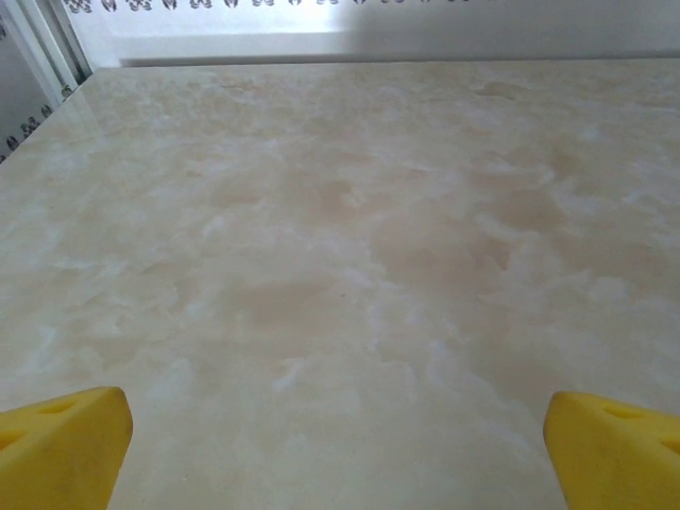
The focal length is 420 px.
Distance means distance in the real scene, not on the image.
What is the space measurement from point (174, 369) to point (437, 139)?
0.221 metres

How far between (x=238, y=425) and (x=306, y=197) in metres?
0.139

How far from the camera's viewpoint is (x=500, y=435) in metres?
0.154

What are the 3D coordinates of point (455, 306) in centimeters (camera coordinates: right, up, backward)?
(5.7, -2.2, -19.4)

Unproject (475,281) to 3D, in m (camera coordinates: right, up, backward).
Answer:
(0.070, -0.011, -0.204)

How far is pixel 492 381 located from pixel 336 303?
2.98 inches

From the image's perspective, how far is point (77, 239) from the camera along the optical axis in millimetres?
240

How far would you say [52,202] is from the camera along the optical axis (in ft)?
0.869

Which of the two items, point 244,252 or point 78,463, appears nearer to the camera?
point 78,463

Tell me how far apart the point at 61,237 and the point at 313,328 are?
165 mm

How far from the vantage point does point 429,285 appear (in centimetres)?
20.3

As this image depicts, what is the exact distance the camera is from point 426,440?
0.154 metres

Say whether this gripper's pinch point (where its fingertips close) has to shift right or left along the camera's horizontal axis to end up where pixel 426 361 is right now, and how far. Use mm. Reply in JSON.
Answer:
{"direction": "right", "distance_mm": 39}

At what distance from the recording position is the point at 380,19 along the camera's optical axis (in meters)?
0.392

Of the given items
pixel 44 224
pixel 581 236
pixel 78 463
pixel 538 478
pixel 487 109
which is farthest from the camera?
pixel 487 109

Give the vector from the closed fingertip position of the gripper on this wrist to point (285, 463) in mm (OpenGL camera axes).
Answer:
(-18, -40, -58)

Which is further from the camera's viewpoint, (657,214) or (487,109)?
(487,109)

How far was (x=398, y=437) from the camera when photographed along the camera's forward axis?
0.510 ft

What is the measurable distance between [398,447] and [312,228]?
12.4 cm

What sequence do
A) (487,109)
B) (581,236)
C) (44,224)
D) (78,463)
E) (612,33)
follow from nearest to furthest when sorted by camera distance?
(78,463)
(581,236)
(44,224)
(487,109)
(612,33)

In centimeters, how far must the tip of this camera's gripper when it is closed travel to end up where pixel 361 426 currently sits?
7.3

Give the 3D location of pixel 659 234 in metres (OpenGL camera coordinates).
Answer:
(0.172, 0.013, -0.218)

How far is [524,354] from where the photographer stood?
0.577ft

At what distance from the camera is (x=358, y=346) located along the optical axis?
0.599 feet

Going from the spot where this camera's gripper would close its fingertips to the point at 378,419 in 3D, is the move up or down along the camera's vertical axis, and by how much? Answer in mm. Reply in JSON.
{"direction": "down", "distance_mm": 28}

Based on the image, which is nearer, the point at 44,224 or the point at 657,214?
the point at 657,214

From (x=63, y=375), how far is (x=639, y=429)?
20.3 centimetres
